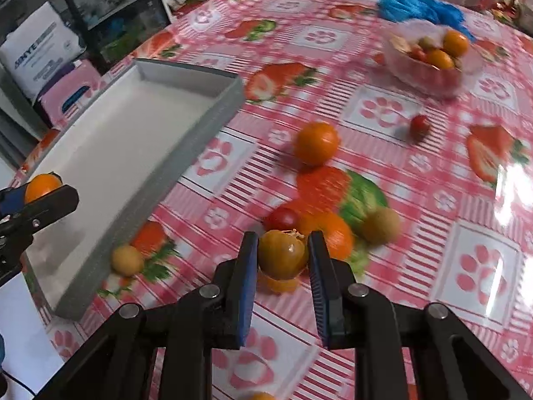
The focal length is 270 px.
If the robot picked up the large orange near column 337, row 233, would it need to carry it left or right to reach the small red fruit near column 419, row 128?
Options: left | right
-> right
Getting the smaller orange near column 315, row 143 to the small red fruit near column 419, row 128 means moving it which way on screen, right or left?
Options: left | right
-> right
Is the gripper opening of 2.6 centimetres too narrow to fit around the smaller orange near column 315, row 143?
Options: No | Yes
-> Yes
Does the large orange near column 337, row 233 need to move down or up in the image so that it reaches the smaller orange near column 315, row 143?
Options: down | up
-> up
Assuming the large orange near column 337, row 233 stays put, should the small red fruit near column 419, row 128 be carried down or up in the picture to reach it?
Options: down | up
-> down
